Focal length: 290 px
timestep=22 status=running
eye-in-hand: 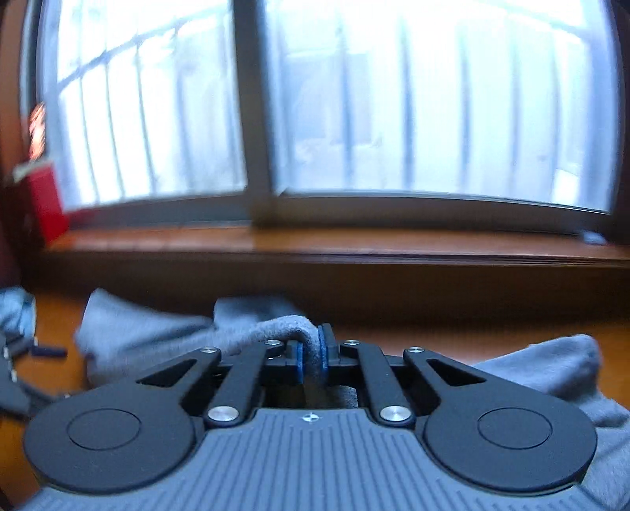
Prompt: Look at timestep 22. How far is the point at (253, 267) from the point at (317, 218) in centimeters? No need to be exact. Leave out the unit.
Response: 13

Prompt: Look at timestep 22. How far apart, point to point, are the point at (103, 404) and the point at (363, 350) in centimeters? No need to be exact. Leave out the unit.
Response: 8

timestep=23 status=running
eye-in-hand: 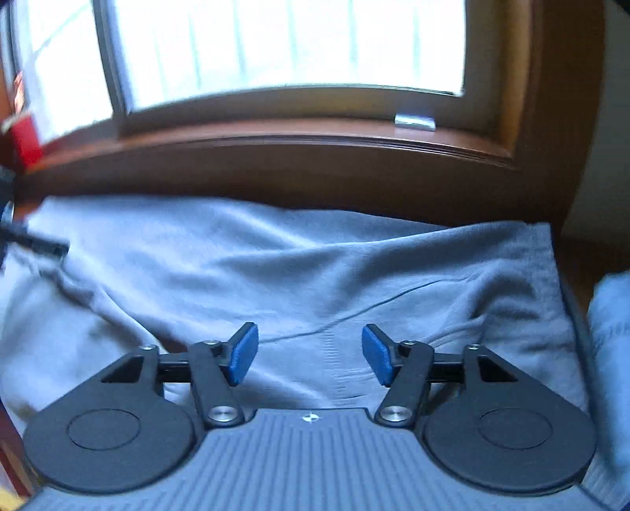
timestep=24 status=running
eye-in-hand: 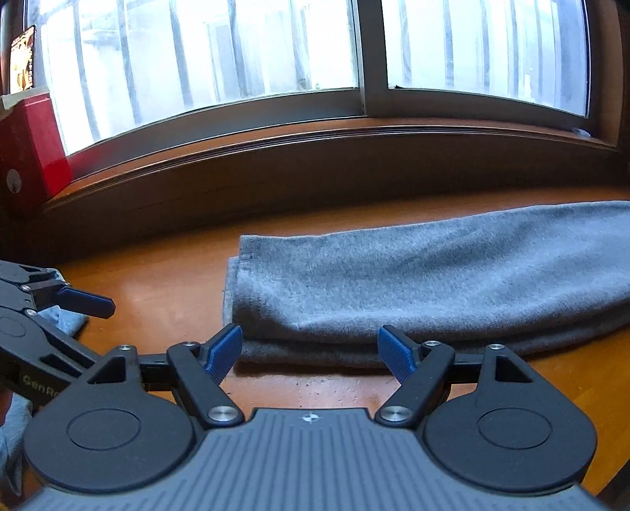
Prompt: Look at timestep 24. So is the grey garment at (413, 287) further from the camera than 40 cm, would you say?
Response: Nope.

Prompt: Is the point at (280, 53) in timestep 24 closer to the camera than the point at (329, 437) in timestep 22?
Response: Nope.

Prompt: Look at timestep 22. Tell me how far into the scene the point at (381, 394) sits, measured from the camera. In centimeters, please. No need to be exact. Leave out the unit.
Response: 7

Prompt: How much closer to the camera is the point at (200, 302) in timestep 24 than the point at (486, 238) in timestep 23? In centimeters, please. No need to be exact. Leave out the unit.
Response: 6

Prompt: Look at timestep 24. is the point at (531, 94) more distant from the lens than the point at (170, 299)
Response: Yep.

